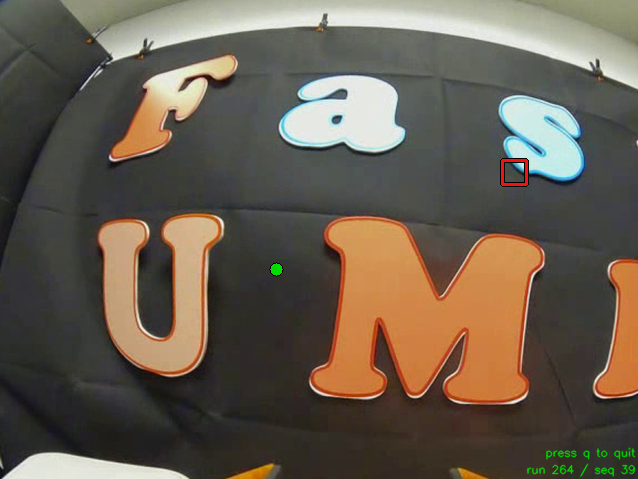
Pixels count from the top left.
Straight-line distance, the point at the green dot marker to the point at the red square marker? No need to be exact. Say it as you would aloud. fifty centimetres
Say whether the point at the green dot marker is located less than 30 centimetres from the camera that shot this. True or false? false
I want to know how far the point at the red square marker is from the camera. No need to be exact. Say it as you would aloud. sixty-one centimetres
